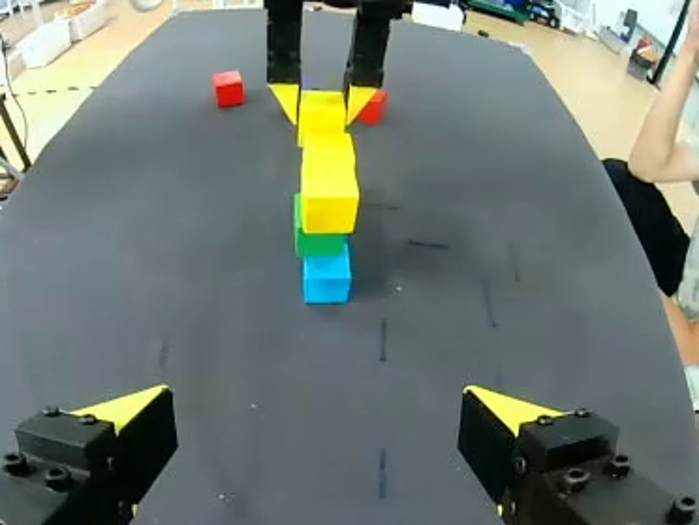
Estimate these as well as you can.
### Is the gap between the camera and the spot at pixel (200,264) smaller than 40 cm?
Yes

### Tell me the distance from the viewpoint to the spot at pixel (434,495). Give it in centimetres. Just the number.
20

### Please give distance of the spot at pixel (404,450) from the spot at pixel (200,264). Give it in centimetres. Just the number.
19

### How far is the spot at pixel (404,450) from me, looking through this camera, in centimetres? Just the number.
22

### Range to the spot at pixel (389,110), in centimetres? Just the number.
43

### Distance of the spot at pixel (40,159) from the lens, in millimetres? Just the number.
343

